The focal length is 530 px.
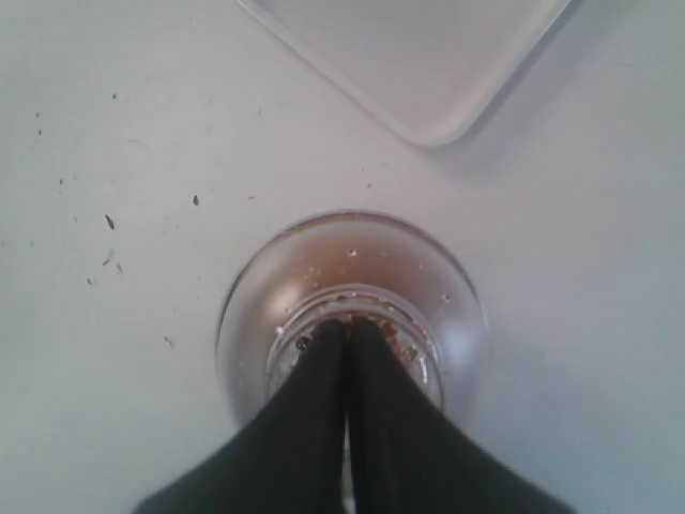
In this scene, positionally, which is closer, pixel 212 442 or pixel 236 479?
pixel 236 479

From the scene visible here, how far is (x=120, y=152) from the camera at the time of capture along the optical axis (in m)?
0.312

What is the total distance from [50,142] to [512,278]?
11.08 inches

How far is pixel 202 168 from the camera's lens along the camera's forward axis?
1.022 ft

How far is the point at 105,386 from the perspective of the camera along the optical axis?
30.8cm

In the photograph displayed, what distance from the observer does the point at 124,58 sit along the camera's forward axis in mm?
314

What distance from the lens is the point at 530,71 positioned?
312 millimetres

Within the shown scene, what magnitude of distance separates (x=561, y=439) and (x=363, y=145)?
8.07 inches

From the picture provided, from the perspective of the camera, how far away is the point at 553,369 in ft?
1.008

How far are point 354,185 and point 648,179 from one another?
171 mm

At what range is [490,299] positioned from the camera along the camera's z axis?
0.309m

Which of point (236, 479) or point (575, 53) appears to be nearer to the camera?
point (236, 479)

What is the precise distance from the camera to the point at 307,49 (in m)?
0.311

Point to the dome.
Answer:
(252, 312)

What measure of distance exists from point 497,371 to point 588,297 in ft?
0.223

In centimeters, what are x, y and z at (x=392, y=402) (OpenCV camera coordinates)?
(0.8, 2.7, 8.4)

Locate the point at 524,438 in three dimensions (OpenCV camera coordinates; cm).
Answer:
(10.6, 11.8, 30.6)
